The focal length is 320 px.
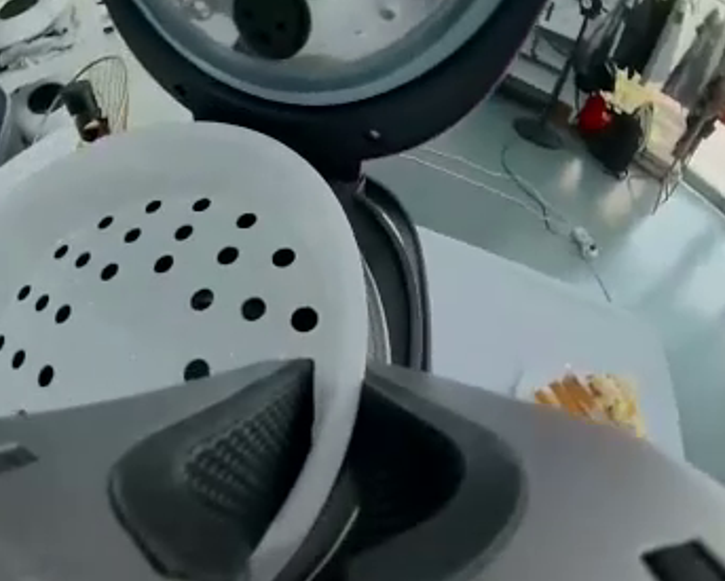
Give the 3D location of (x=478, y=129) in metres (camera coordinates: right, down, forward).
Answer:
(0.889, -1.142, 2.102)

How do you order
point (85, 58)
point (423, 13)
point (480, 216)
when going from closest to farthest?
point (423, 13) < point (85, 58) < point (480, 216)

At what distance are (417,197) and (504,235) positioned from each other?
486mm

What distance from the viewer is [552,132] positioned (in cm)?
229.3

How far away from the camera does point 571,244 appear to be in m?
1.604

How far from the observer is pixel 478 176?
1.786 metres

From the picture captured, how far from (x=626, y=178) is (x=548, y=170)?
34.06 inches

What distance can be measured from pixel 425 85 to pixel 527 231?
5.657 feet

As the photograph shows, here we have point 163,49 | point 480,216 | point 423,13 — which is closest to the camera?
point 423,13

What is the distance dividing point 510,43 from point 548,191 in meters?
2.126

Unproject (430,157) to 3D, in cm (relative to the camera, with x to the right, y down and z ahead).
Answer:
(42.5, -78.9, 180.5)

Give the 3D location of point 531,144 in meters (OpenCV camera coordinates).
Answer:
(1.313, -1.038, 2.123)

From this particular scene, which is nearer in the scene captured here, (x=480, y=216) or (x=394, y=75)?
(x=394, y=75)

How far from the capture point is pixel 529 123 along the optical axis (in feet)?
7.499

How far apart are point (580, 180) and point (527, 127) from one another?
0.639m

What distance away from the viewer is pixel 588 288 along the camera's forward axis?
1458 mm

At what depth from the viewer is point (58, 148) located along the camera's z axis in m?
0.428

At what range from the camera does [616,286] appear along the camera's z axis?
4.873 feet

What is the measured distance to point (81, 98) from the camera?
197mm

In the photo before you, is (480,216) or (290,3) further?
(480,216)

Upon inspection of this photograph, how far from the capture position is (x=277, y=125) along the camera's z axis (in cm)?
15.3

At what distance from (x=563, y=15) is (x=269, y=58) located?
10.788 ft
